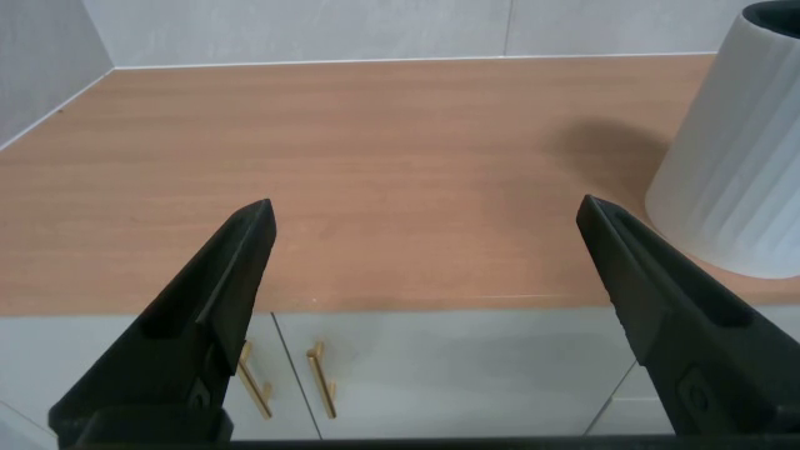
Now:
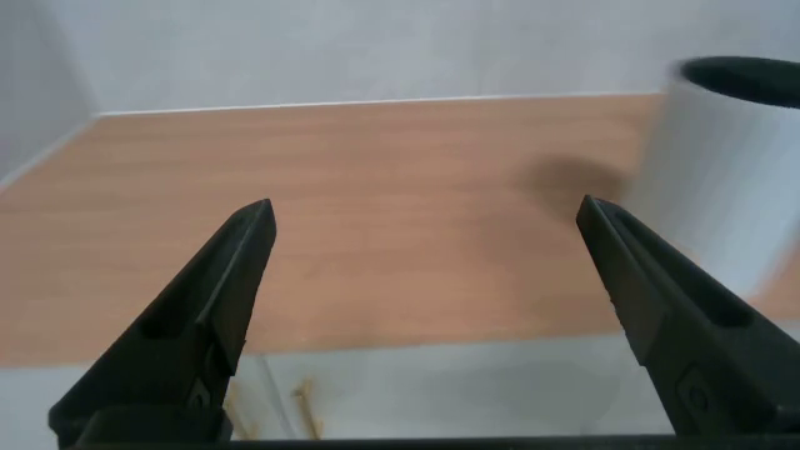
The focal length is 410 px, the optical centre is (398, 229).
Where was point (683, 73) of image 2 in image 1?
[750, 14]
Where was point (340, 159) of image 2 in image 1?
[358, 117]
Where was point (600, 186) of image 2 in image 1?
[637, 152]
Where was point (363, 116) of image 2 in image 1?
[383, 75]
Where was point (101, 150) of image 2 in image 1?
[116, 105]
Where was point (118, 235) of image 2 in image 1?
[129, 190]
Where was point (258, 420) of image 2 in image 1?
[270, 380]
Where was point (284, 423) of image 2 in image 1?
[297, 383]
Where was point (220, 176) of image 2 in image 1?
[234, 133]
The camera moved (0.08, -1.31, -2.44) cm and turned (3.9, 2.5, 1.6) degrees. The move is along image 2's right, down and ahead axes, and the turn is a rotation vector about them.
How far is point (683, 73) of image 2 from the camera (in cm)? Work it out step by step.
Match in image 1: (750, 14)
Lens distortion: small
With the camera's turn undone = (750, 14) rotated by (-3.9, -2.5, -1.6) degrees = (704, 46)
Shift in y = 46 − 73 = -27 px
Pixels from centre = 46 − 229 = -183 px
Depth = (focal length × move down − pixels from centre × move ahead) / shift = (410 × (-1.31) − (-183) × (-2.44)) / (-27) = (-537.1 − 446.52) / (-27) = -983.62 / (-27) = 36.4 cm
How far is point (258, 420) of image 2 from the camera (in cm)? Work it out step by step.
Match in image 1: (270, 380)
Lens distortion: small
With the camera's turn undone = (270, 380) rotated by (-3.9, -2.5, -1.6) degrees = (251, 419)
Shift in x = 251 − 258 = -7 px, too small to triangulate
Depth ≈ 46.4 cm
